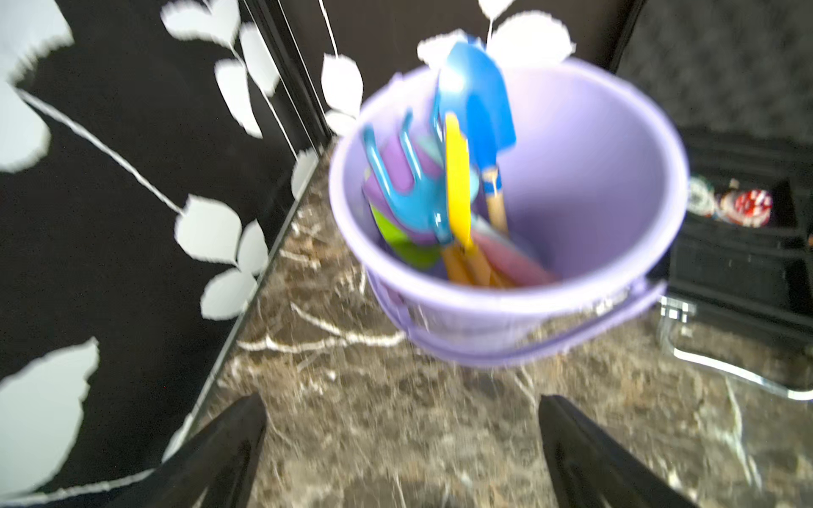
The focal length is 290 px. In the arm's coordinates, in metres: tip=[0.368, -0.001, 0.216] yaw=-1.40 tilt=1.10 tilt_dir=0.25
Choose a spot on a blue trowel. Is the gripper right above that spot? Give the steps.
Blue trowel: pixel (475, 101)
Spot straight below the gripper: (431, 443)
Offset right in the image ≈ 0.061 m
Offset up in the image ≈ 0.219 m
Image right, in the arm's axes = (cos(yaw), sin(yaw)) = (cos(-1.40), sin(-1.40)) = (0.170, -0.985)
Image up, in the arm's axes = (-sin(yaw), cos(yaw)) = (0.985, 0.170)
Move = offset right × image right + offset up × image up = 0.061 × (0.170, -0.985) + 0.219 × (0.985, 0.170) = (0.226, -0.023) m
New position = tip + move = (0.368, -0.001) + (0.226, -0.023) = (0.594, -0.024) m
Length of the move = √(0.226² + (-0.023)²) = 0.227 m
Lined up (within 0.02 m)? 0.227 ≥ 0.02, so no
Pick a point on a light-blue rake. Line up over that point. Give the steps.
Light-blue rake: pixel (417, 205)
Spot straight below the gripper: (431, 443)
Offset right in the image ≈ 0.005 m, after correcting for the viewing angle (in raw pixels, the point is left of the landing spot)
Offset up in the image ≈ 0.148 m
Image right, in the arm's axes = (cos(yaw), sin(yaw)) = (cos(-1.40), sin(-1.40)) = (0.170, -0.985)
Image up, in the arm's axes = (-sin(yaw), cos(yaw)) = (0.985, 0.170)
Move = offset right × image right + offset up × image up = 0.005 × (0.170, -0.985) + 0.148 × (0.985, 0.170) = (0.147, 0.020) m
New position = tip + move = (0.368, -0.001) + (0.147, 0.020) = (0.515, 0.019) m
Length of the move = √(0.147² + 0.020²) = 0.148 m
Lined up already (within 0.02 m)? 0.148 ≥ 0.02, so no
